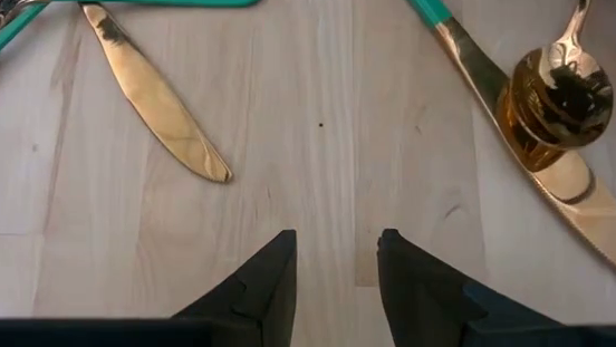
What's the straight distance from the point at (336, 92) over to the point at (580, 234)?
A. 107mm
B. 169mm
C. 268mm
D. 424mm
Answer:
A
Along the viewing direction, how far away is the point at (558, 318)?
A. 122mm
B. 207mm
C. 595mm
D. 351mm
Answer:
A
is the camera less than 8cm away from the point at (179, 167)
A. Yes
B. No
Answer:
B
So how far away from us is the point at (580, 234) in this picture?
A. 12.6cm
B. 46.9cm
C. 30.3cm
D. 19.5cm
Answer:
A
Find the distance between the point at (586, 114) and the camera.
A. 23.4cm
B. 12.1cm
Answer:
B
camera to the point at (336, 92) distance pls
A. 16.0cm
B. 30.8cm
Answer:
A
